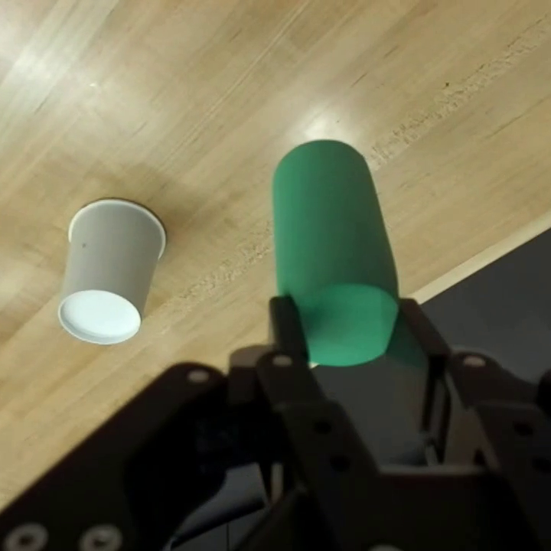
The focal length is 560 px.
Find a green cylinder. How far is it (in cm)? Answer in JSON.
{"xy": [334, 261], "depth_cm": 16.2}
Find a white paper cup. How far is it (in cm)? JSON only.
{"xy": [117, 236], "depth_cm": 42.1}
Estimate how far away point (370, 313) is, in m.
0.159
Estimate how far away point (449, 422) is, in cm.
12.4
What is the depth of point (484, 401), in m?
0.107
